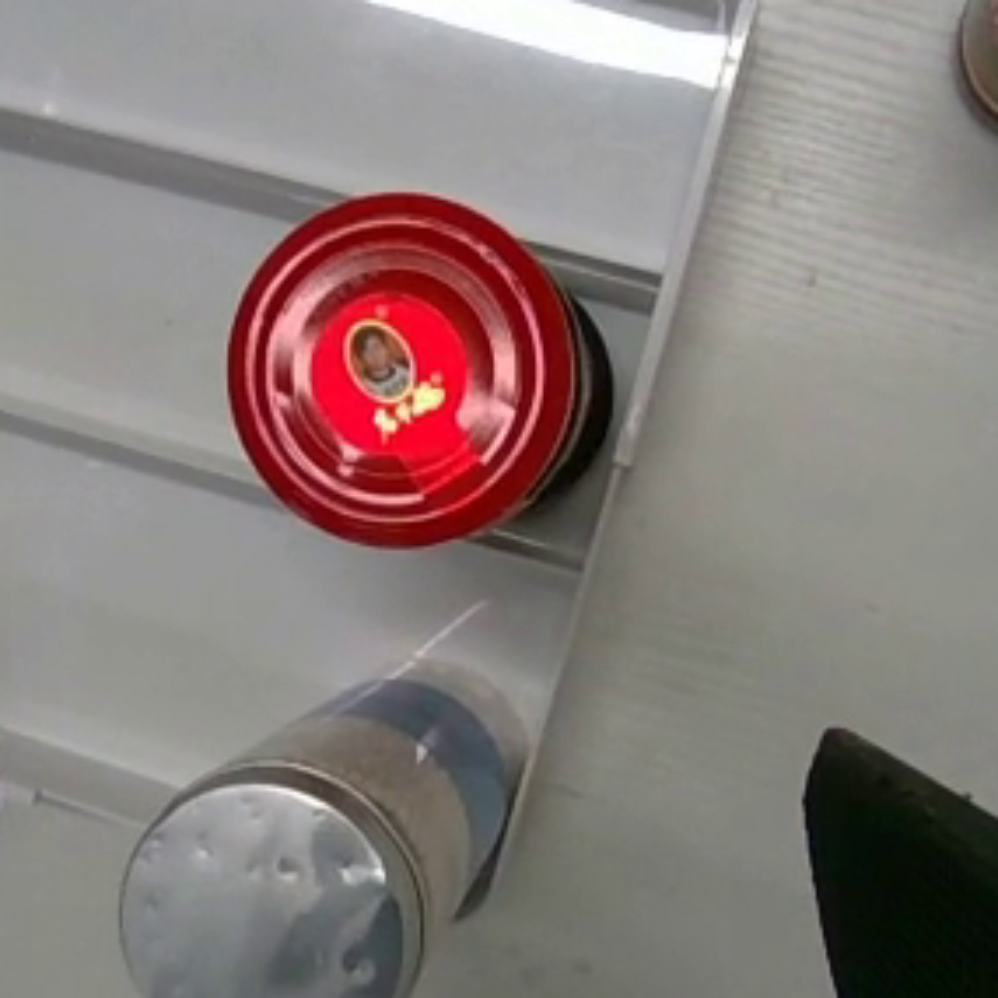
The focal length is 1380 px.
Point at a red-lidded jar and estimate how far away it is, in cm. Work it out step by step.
Pixel: (418, 376)
Edge pixels: (283, 241), (523, 505)
Span in the image = sqrt((523 - 283)^2 + (505 - 241)^2) = 357 px
Physical span ≈ 6.7 cm
Depth = focal length * physical span / span in the image = 1380 * 6.7 / 357 = 25.9 cm
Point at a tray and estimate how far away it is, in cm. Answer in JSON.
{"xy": [82, 36], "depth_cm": 39.8}
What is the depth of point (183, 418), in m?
0.41
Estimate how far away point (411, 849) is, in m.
0.27
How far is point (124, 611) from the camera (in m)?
0.42
